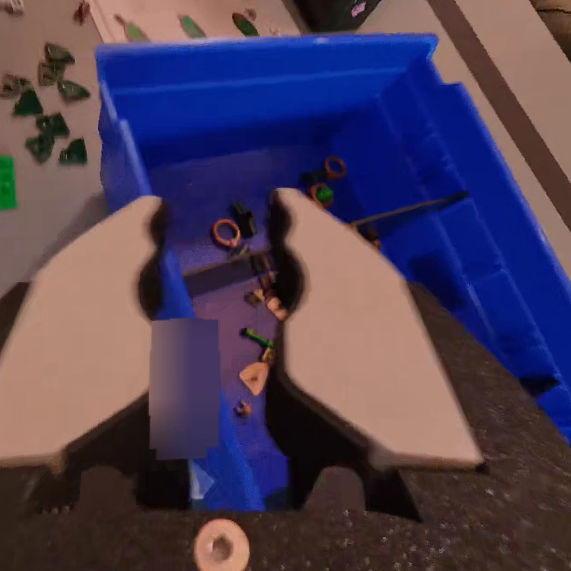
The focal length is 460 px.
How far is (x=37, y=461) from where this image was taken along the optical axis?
2.39 inches

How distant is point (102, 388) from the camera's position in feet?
0.230

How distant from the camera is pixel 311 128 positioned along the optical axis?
0.323m

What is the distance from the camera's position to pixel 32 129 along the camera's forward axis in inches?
10.04

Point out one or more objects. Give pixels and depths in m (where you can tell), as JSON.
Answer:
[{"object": "orange ring", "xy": [225, 230]}, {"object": "blue bin", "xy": [269, 69], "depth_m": 0.237}]

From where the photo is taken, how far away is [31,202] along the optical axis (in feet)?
0.804

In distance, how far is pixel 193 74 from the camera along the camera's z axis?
0.211 metres

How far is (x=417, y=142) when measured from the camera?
0.304m

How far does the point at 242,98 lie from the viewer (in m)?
0.252
